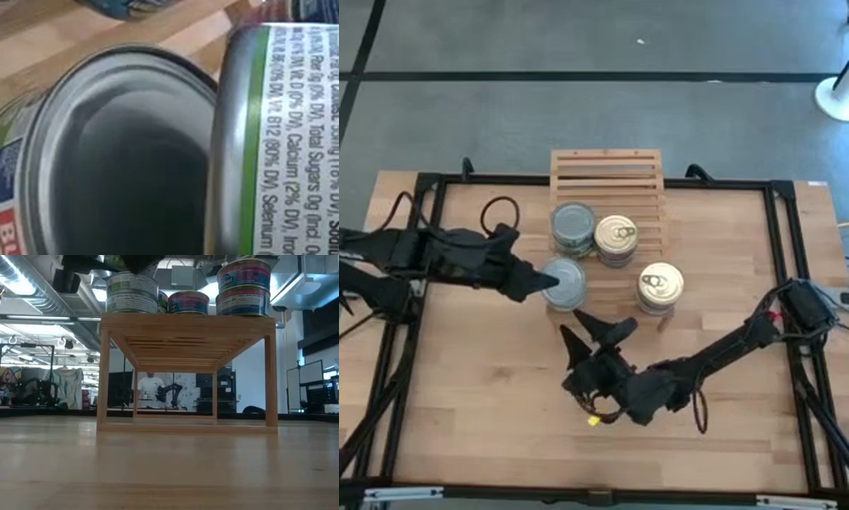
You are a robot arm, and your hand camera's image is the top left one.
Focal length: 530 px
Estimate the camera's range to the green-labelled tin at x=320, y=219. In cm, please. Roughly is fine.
7 centimeters
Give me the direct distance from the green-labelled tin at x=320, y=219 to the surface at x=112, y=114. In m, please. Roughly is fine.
0.07 meters
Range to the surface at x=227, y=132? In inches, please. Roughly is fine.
3 inches
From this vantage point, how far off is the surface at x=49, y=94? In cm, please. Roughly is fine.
12 centimeters
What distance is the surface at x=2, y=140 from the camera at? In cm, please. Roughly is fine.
12 centimeters
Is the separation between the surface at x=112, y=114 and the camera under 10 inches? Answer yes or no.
Yes
